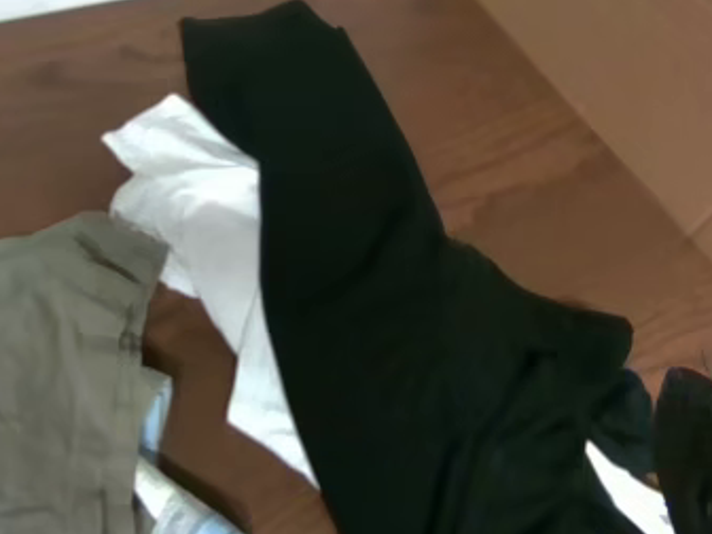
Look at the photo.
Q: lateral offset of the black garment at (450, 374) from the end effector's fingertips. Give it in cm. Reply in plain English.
Centering the tool tip on the black garment at (450, 374) calls for a sideways translation of 8.3 centimetres to the right.
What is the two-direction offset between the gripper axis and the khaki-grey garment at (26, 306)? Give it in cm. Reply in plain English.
In the end effector's frame, pointing the fingers straight at the khaki-grey garment at (26, 306) calls for a shift of 18.0 centimetres to the left and 18.4 centimetres down.
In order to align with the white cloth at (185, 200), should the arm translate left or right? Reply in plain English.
The white cloth at (185, 200) lies to the gripper's left.
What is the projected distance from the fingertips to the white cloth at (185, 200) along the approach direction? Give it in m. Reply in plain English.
The approach-axis offset between the TCP and the white cloth at (185, 200) is 0.389 metres.
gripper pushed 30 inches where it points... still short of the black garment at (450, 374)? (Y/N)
N
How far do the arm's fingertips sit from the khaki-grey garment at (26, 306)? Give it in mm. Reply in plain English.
The khaki-grey garment at (26, 306) lies roughly 379 millimetres from the fingertips.
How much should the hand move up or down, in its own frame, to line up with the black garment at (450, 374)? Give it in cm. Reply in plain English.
The gripper's vertical error to the black garment at (450, 374), expressed in its own frame, is 22.3 centimetres down.
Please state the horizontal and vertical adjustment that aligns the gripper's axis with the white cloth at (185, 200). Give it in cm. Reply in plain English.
In the gripper's own frame, pointing the fingers straight at the white cloth at (185, 200) calls for a shift of 9.9 centimetres to the left and 16.6 centimetres down.
